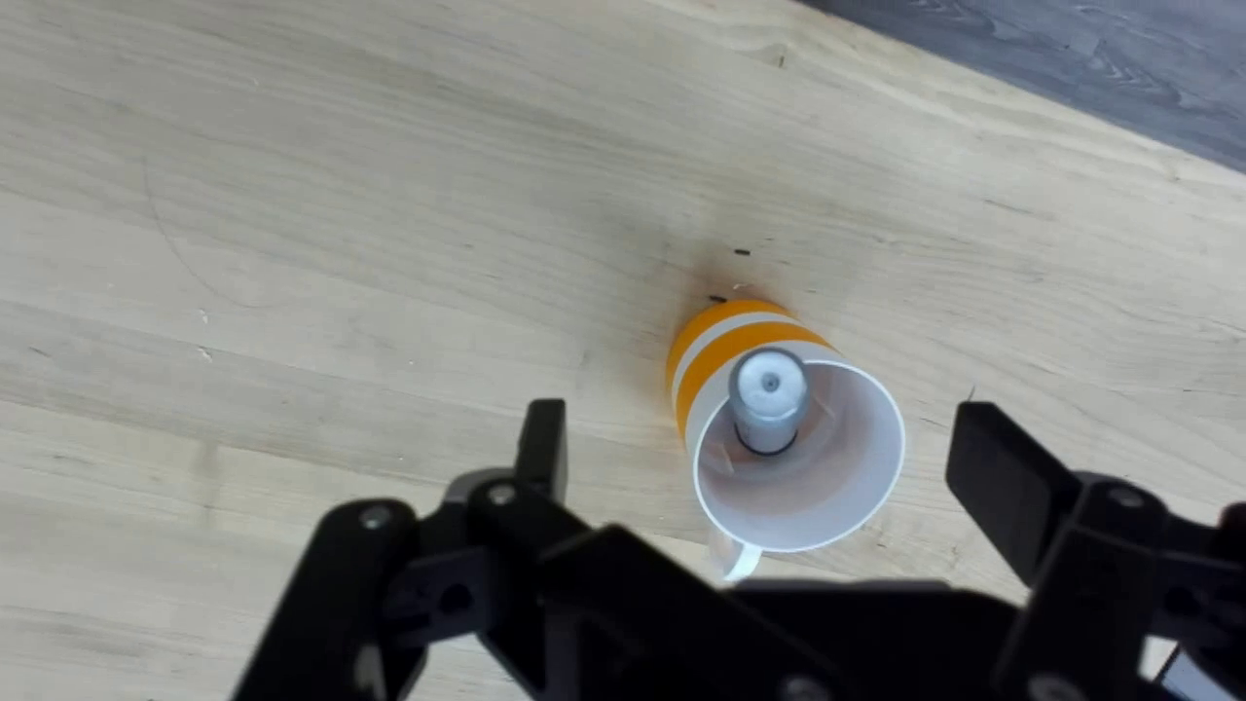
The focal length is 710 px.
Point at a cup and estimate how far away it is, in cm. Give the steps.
Location: (818, 502)
Opposite edges: (744, 299), (829, 543)
Size in the image = √((829 − 744)² + (543 − 299)²) = 258 px
Physical size ≈ 10.0 cm
Depth = focal length × physical size / size in the image = 710 × 10.0 / 258 = 27.5 cm
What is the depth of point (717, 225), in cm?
29.1
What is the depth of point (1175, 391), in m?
0.343
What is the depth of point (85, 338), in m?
0.279
